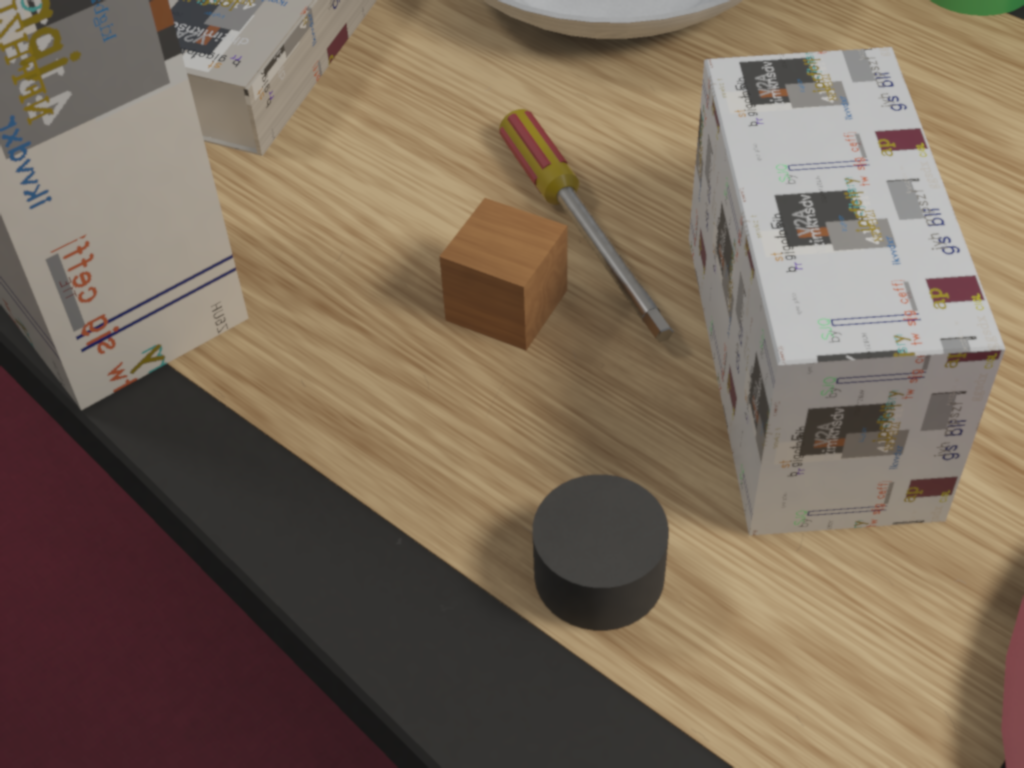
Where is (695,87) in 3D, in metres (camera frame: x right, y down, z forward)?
(0.073, -0.118, 0.581)

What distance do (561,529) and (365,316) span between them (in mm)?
128

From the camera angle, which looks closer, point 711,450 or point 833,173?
point 833,173

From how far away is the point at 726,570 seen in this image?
1.433ft

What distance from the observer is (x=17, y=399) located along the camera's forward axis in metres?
1.713

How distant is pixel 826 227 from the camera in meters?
0.413

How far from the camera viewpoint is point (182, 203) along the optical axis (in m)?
0.456

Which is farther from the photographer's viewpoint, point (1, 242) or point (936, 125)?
point (936, 125)

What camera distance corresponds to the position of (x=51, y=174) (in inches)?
16.44

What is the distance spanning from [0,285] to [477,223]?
0.162 metres

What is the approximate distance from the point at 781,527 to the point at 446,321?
13.8cm

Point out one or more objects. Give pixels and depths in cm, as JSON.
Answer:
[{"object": "cap", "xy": [600, 552], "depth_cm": 41.4}, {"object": "block", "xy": [504, 273], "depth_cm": 47.5}]

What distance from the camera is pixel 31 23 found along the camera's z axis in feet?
1.260

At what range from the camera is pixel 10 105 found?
0.395 meters

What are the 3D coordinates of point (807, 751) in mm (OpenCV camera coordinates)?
(81, 100, 399)

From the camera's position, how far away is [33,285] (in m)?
0.438

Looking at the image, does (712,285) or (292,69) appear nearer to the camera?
(712,285)

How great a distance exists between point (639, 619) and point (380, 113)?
0.248 m
